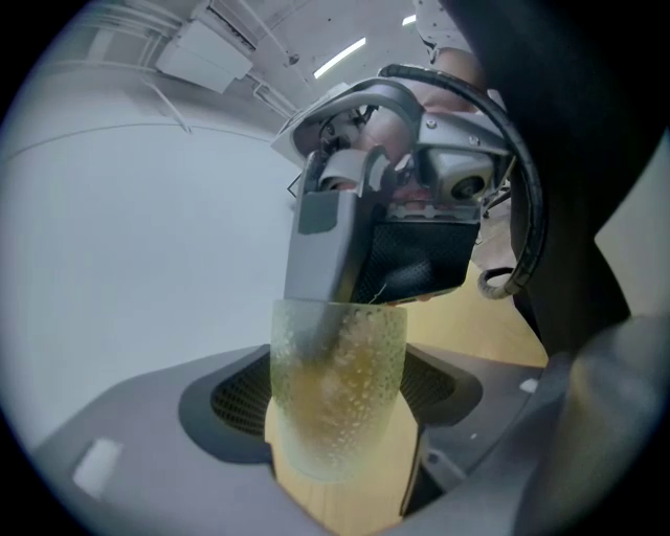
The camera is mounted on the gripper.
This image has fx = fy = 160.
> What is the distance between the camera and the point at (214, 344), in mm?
Looks like 373mm.
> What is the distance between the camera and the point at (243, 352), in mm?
Looks like 53mm.
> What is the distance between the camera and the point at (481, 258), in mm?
Looks like 1024mm.
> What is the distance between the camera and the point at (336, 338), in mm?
Looks like 45mm.
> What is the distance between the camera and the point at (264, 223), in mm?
Looks like 865mm.
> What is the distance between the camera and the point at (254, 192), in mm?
Looks like 952mm.
